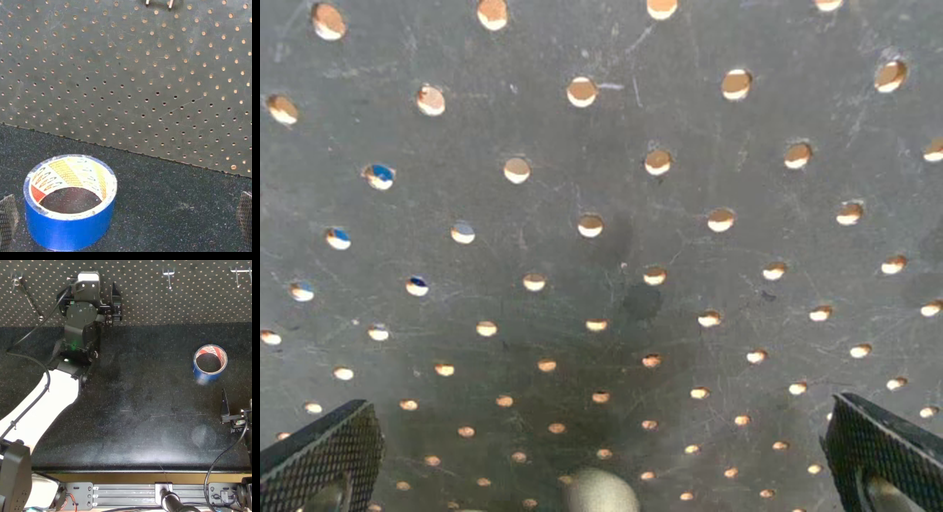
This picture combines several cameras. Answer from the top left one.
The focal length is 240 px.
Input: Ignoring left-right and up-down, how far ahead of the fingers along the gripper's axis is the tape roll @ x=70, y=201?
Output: Roughly 128 millimetres.
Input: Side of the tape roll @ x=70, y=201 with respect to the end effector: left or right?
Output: Going by the photo, left.
